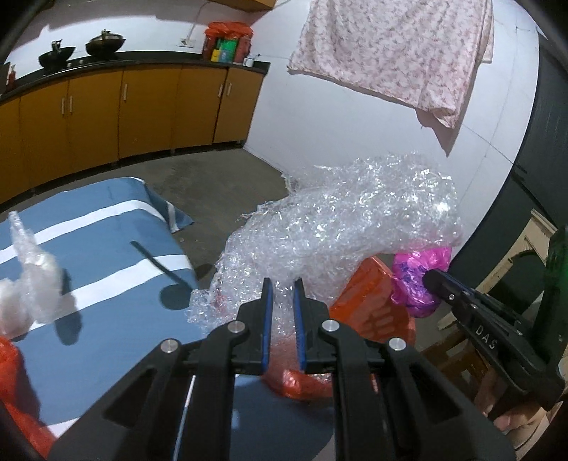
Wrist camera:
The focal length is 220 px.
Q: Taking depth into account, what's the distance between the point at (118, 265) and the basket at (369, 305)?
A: 15.0 in
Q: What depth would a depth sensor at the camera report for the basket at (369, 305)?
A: 13.6 in
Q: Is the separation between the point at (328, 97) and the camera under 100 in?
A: Yep
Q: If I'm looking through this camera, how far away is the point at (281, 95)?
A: 58.8 in
